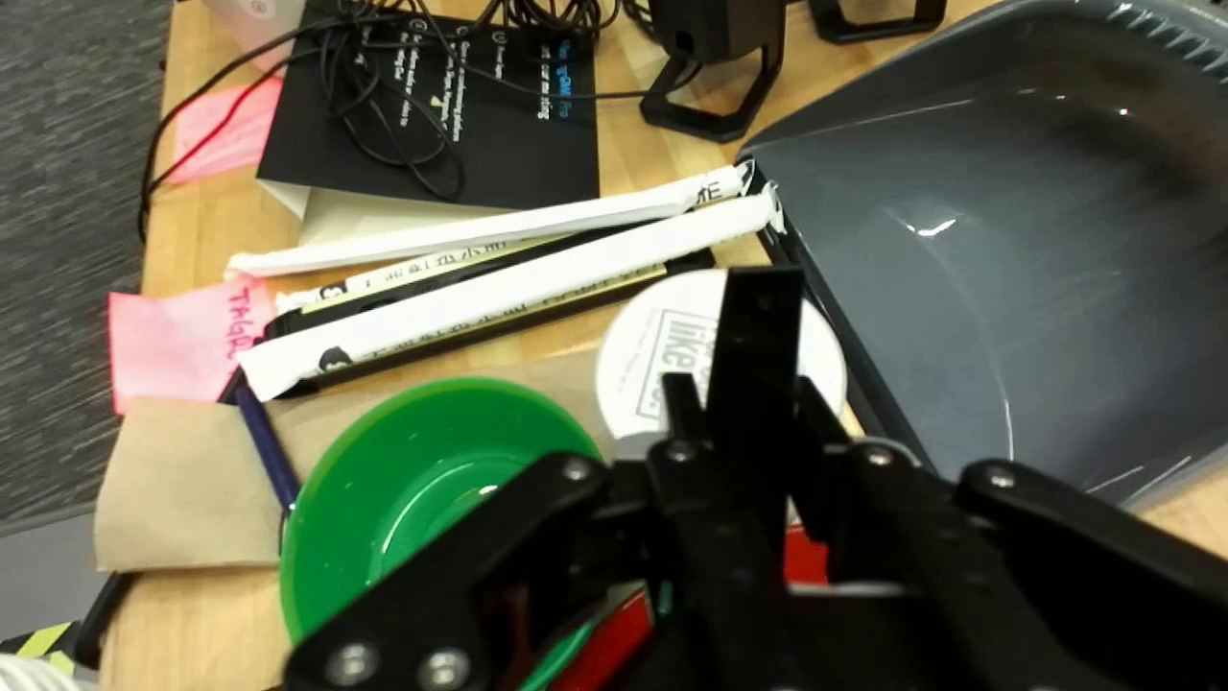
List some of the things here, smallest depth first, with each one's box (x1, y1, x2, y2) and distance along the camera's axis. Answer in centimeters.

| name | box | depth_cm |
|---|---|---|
| white round sticker | [596, 270, 847, 439] | 23.4 |
| green bowl | [280, 378, 599, 690] | 29.1 |
| brown paper bag | [95, 351, 612, 571] | 30.5 |
| blue pen | [234, 378, 300, 513] | 31.0 |
| pink sticky note | [108, 277, 274, 415] | 35.8 |
| black cable | [137, 0, 702, 243] | 37.7 |
| black cardboard card | [257, 25, 600, 209] | 38.5 |
| pink sticky note | [169, 79, 282, 184] | 43.2 |

